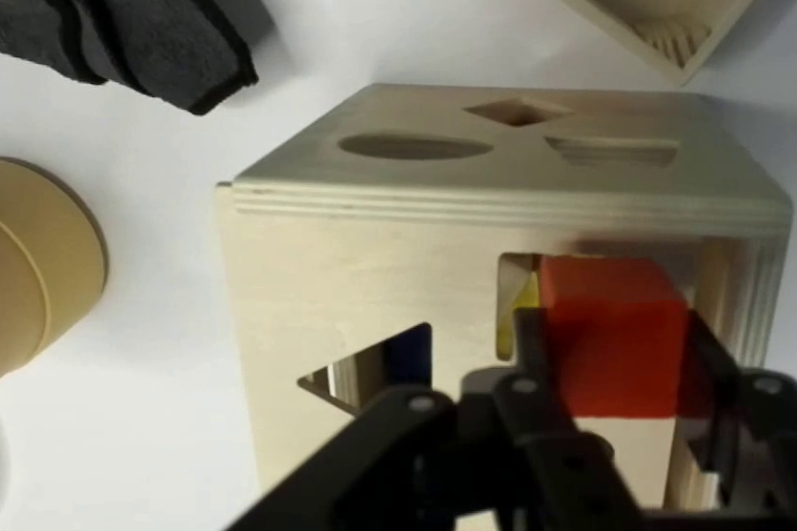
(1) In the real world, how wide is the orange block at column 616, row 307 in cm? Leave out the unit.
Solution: 3.0
